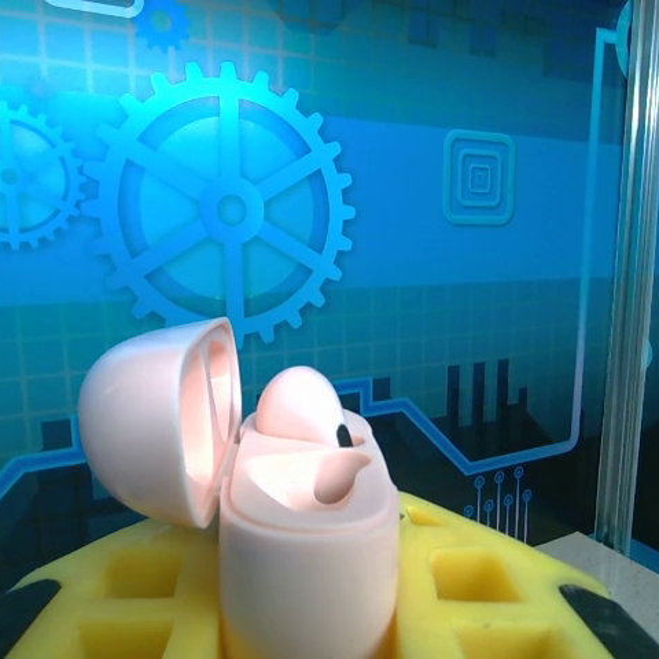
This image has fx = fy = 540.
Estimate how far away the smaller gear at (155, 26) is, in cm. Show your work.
Physical size ≈ 4.9 cm
Edges: (136, 26), (188, 26)
Size in the image = 188 − 136 = 52 px
Depth = focal length × physical size ÷ size in the image = 540 × 4.9 ÷ 52 = 50.9 cm
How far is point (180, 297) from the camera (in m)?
0.541
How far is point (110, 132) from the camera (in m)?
0.495
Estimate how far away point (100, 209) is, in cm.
50.0
